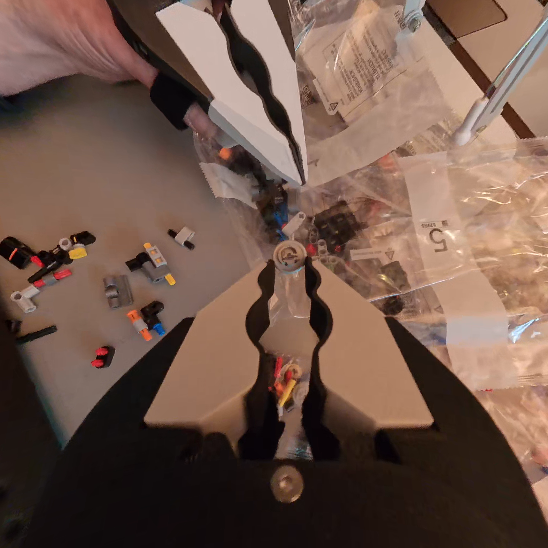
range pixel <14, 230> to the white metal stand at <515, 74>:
401 millimetres
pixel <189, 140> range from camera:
270 millimetres
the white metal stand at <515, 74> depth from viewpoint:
207 millimetres
